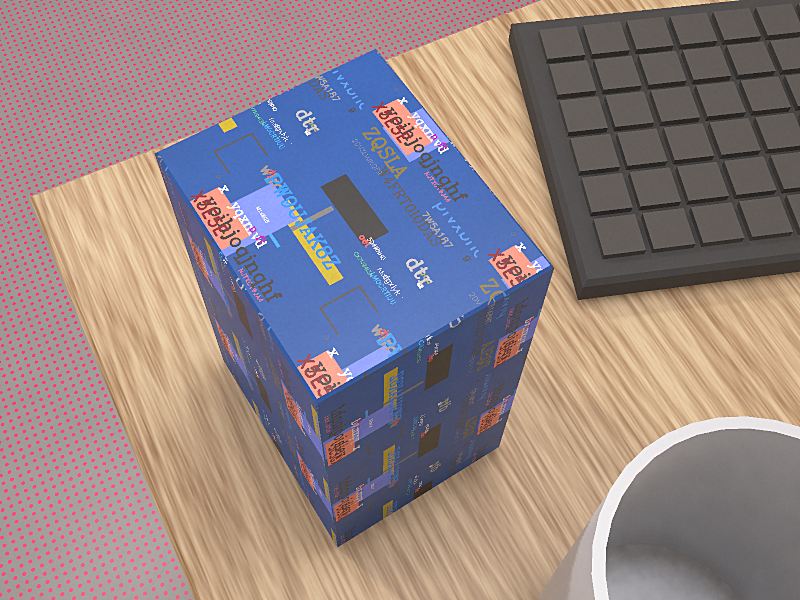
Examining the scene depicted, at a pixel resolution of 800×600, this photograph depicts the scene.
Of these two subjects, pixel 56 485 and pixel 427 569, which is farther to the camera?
pixel 56 485

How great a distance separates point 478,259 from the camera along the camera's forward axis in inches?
9.33

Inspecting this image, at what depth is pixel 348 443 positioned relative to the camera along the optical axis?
25.3cm

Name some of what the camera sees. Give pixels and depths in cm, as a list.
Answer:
- box (358, 286): 23.3 cm

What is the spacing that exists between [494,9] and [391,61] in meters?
1.107

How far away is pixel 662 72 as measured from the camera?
1.339ft

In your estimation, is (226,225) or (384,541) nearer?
(226,225)

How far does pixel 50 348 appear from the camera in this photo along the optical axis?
3.956ft

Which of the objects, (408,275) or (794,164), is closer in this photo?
(408,275)

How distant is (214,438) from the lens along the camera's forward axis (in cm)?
34.8

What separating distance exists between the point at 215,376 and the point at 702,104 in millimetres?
221

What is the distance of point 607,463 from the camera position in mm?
347

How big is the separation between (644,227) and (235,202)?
0.187 m

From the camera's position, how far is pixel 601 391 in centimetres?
35.9

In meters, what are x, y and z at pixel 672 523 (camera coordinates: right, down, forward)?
(0.084, 0.069, 0.306)

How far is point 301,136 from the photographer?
0.831 ft

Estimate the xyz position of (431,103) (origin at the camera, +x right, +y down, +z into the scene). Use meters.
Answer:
(0.013, -0.083, 0.420)

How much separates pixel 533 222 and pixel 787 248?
95mm
